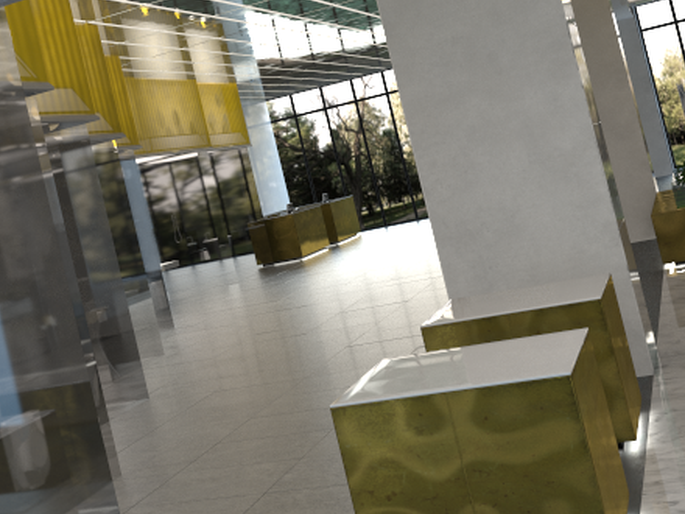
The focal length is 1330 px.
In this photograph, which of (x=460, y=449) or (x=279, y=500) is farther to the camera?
(x=279, y=500)

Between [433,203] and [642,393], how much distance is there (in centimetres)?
255

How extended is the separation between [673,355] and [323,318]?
1050cm

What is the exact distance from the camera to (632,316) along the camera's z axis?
1350 centimetres

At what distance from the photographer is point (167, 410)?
16783mm

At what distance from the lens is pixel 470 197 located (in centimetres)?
1368

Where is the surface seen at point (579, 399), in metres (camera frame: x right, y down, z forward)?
(1.19, 0.74, 7.71)

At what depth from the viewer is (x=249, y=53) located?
3450cm

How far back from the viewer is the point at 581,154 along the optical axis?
13433mm

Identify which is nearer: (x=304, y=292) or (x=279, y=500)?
(x=279, y=500)

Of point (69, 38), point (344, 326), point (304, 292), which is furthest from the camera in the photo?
point (304, 292)

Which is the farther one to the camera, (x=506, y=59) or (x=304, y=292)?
(x=304, y=292)

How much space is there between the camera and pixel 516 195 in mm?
13592

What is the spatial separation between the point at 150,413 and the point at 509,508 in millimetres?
9626

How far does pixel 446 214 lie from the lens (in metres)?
13.7

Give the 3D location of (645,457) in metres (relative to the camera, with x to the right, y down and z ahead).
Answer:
(2.03, 1.40, 10.46)

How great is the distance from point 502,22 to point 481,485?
6709 millimetres

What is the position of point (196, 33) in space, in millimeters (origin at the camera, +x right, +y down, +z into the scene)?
(-2932, -4634, 27729)

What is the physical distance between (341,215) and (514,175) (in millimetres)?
36103

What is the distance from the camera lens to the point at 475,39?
13.5m

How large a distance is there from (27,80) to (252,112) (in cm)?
3995

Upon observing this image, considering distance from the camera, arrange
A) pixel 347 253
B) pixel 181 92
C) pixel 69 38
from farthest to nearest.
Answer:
pixel 347 253 → pixel 181 92 → pixel 69 38

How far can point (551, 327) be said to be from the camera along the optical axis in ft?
34.7
